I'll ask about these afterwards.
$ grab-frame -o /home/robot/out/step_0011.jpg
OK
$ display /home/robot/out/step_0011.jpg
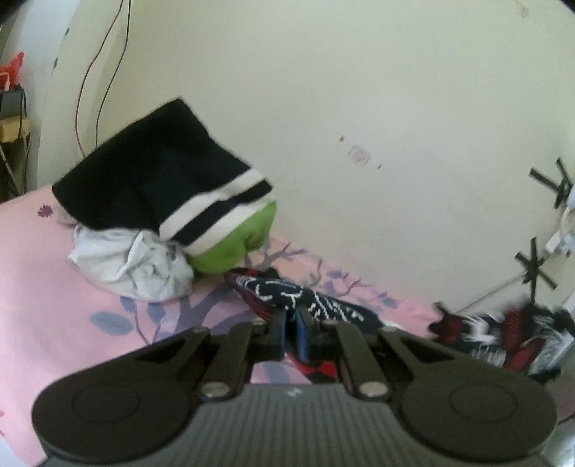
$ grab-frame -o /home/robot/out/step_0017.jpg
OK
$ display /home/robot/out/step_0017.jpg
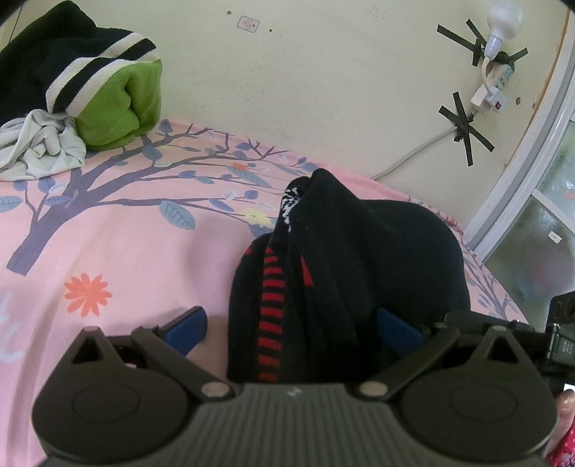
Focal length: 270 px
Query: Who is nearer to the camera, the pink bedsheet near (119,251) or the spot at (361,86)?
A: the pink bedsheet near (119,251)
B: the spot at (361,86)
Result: A: the pink bedsheet near (119,251)
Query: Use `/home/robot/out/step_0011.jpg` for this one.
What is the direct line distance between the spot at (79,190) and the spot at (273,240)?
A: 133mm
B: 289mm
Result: B: 289mm
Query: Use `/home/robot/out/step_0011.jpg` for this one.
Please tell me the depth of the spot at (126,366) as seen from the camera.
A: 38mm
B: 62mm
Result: B: 62mm
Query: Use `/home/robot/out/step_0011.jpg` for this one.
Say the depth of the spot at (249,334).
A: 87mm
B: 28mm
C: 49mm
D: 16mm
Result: A: 87mm
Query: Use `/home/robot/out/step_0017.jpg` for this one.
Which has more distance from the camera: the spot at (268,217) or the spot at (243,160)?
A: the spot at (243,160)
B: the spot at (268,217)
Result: A: the spot at (243,160)
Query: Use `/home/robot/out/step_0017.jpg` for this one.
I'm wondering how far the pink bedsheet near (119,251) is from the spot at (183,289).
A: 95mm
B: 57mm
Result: B: 57mm
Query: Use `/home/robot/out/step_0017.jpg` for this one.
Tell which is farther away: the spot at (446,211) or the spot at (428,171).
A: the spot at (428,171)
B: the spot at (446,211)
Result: B: the spot at (446,211)
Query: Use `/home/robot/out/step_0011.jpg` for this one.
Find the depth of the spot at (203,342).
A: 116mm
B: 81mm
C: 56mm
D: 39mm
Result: B: 81mm
